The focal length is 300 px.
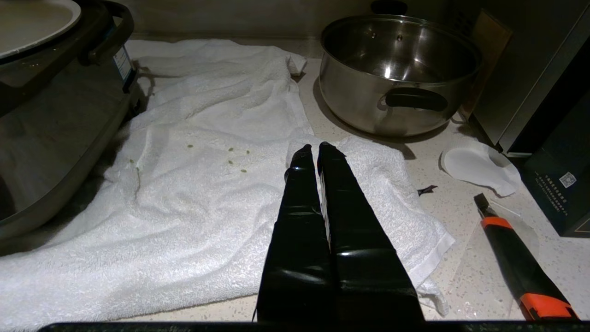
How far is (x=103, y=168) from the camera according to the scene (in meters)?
0.398

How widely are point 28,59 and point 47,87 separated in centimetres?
3.7

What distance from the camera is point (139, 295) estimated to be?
29.3 centimetres

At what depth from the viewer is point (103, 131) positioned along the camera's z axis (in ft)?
1.244

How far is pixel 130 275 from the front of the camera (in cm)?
30.6

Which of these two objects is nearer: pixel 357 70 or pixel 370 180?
pixel 370 180

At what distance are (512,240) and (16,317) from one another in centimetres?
52.4

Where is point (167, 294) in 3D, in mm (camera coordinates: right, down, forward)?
(-129, 124, 294)

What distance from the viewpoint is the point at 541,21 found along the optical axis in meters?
0.365

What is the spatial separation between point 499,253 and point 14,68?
1.805ft

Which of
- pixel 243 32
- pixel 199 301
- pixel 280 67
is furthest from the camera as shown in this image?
pixel 243 32

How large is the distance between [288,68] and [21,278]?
1.573ft

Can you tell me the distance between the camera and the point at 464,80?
1.319ft

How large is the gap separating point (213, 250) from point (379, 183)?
19.6 centimetres

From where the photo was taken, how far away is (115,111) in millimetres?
403

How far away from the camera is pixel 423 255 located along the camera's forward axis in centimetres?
30.3

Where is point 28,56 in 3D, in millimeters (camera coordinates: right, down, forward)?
(-274, -115, 300)

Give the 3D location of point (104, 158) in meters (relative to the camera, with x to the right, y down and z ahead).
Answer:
(-0.268, -0.015, 0.411)

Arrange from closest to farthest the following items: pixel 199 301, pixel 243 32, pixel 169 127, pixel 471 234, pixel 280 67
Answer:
pixel 199 301 < pixel 471 234 < pixel 169 127 < pixel 280 67 < pixel 243 32

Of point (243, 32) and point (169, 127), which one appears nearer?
point (169, 127)

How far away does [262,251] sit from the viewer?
0.320m

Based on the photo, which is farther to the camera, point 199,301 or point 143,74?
point 143,74

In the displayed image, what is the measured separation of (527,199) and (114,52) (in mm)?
584
